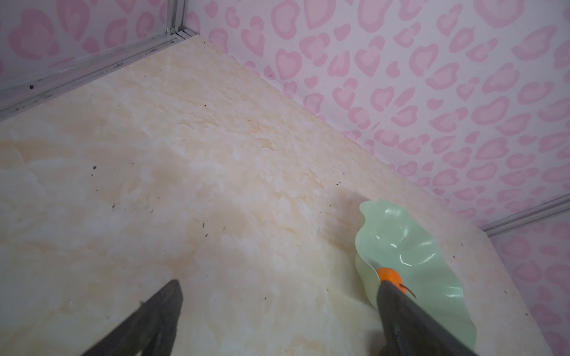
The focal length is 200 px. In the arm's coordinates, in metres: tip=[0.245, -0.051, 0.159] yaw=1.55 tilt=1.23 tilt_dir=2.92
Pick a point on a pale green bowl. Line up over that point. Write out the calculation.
Pale green bowl: at (394, 244)
Where the gripper would land: (201, 329)
Gap right in the picture ≈ 0.333 m
Gap up in the picture ≈ 0.137 m
Picture right, in the arm's axes = (cos(yaw), sin(yaw)) = (cos(1.55), sin(1.55)) = (0.021, 1.000)
Picture up, in the arm's axes = (-sin(yaw), cos(yaw)) = (-1.000, 0.021)
Move = gap right · picture right + gap up · picture up = 0.333 · (0.021, 1.000) + 0.137 · (-1.000, 0.021) = (-0.130, 0.336) m
Target = tip + move = (0.245, -0.051) + (-0.130, 0.336) = (0.115, 0.285) m
Length of the move = √((-0.130)² + 0.336²) = 0.360 m
Lined up before moving (within 0.02 m)? 0.360 ≥ 0.02, so no
